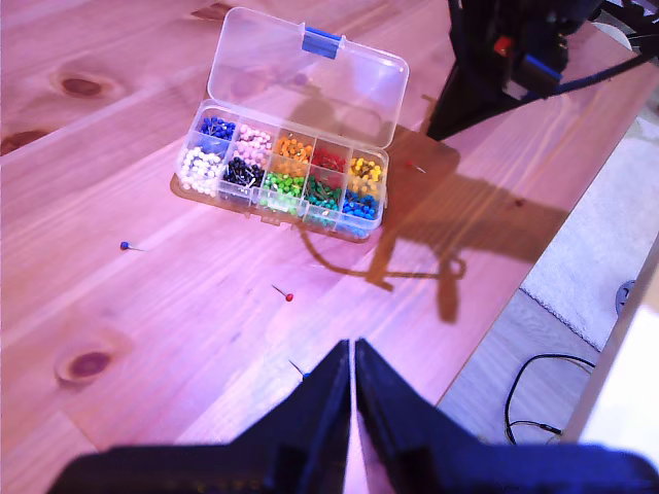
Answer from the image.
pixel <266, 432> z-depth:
8.3 cm
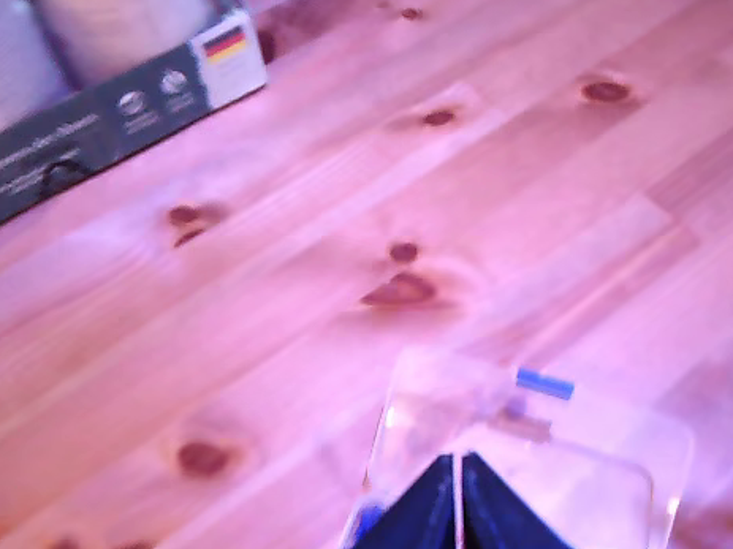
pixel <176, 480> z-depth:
33.1 cm
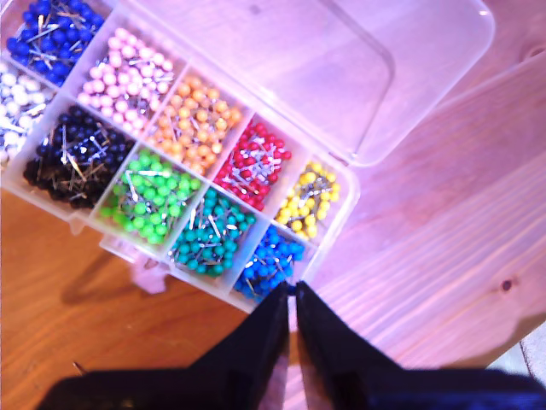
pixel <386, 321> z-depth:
17.6 cm
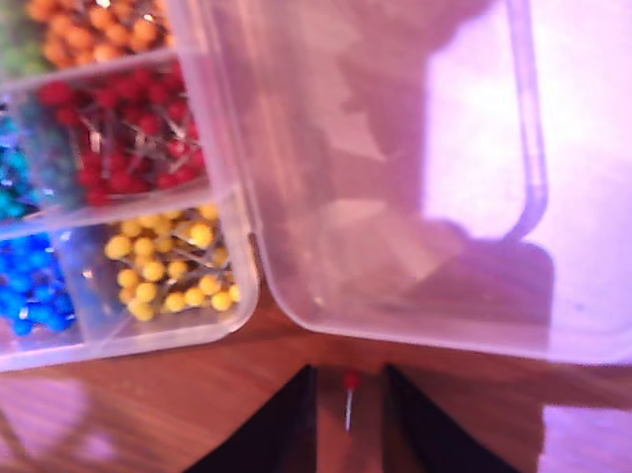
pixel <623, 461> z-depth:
12.8 cm
